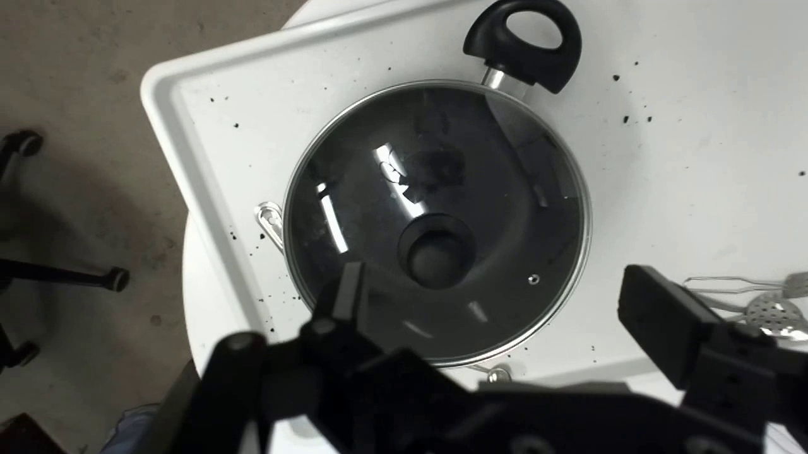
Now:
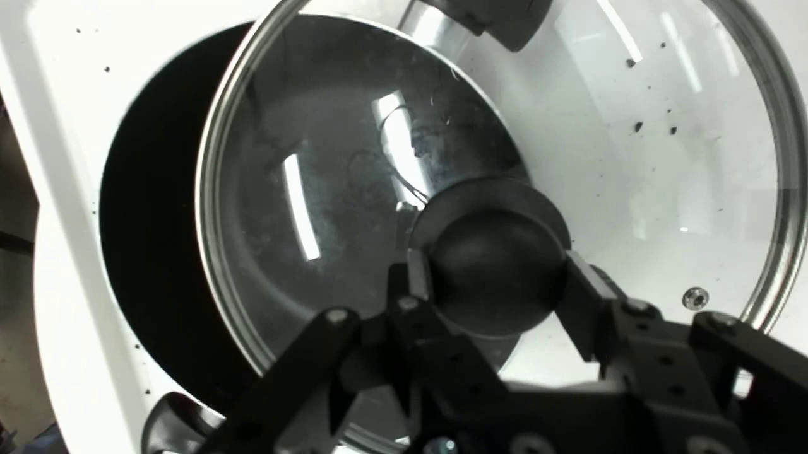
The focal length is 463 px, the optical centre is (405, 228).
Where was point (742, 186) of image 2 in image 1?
[704, 151]
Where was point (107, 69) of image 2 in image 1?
[238, 127]
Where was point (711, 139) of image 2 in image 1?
[680, 122]
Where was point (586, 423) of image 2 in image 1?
on the gripper
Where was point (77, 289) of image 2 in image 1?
[228, 294]
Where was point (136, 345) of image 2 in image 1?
[270, 331]
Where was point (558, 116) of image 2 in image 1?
[575, 120]
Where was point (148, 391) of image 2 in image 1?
hidden
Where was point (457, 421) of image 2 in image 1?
on the gripper
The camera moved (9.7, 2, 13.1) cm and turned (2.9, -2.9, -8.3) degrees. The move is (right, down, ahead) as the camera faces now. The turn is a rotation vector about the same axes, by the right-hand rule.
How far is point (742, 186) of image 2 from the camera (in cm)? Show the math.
In image 1: (704, 151)
Lens distortion: small
Corrected for the turn = (704, 151) rotated by (-2.9, 2.9, 8.3) degrees = (743, 219)
Shift in y = 219 − 186 = 33 px
Pixels from centre = 219 − 228 = -9 px
Depth = (focal length × move down − pixels from centre × move ahead) ÷ shift = (463 × 2 − (-9) × 13.1) ÷ 33 = (926 − (-117.9)) ÷ 33 = 1043.9 ÷ 33 = 31.6 cm
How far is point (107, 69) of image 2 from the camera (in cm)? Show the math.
In image 1: (238, 127)
Lens distortion: small
Corrected for the turn = (238, 127) rotated by (-2.9, 2.9, 8.3) degrees = (280, 132)
Shift in x = 280 − 107 = 173 px
Pixels from centre = 280 − 405 = -125 px
Depth = (focal length × move right − pixels from centre × move ahead) ÷ shift = (463 × 9.7 − (-125) × 13.1) ÷ 173 = (4491.1 − (-1637.5)) ÷ 173 = 6128.6 ÷ 173 = 35.4 cm
